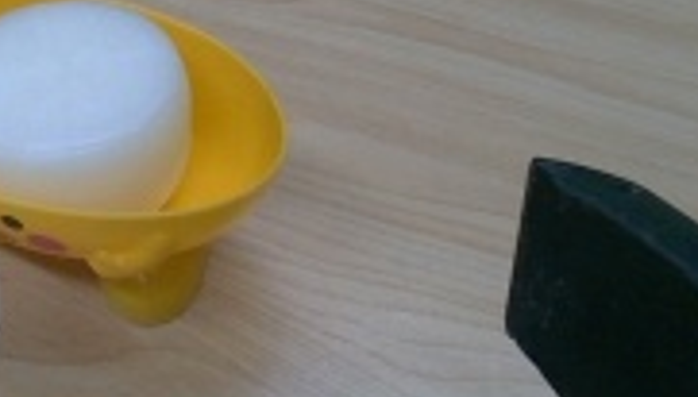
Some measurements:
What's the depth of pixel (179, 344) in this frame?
Somewhere near 22.6 cm.

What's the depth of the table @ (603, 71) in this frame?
Somewhere near 31.4 cm.

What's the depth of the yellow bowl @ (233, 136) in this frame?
Somewhere near 22.2 cm.

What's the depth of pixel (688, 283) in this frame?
Somewhere near 8.1 cm.

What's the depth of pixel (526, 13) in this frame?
Somewhere near 33.2 cm.

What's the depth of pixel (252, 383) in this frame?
Somewhere near 22.2 cm.

